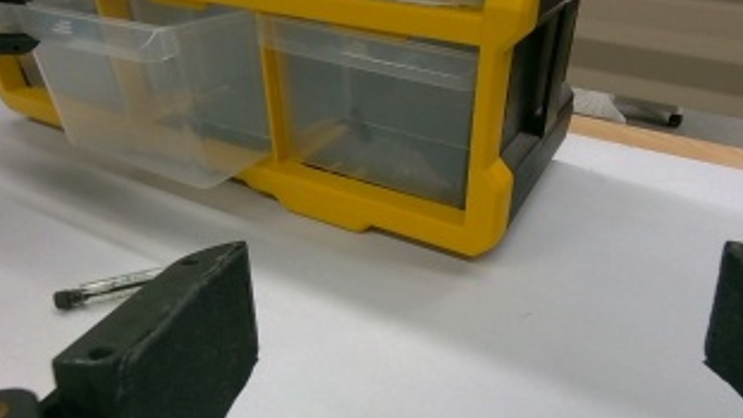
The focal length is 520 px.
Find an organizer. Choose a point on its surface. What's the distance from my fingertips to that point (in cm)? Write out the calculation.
Where the fingertips would meet: at (474, 261), depth ≈ 11.2 cm
Organizer: at (335, 72), depth ≈ 25.8 cm
Forward = object depth − fingertip depth = 25.8 − 11.2 = 14.6 cm
Right of the fingertips ≈ -5.8 cm
Down from the fingertips ≈ -8.5 cm
Total distance = √(forward² + right² + down²) = √(14.6² + (-5.8)² + (-8.5)²) = 17.9 cm
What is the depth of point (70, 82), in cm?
26.3
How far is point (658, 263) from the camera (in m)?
0.270
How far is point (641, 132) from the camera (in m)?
0.475
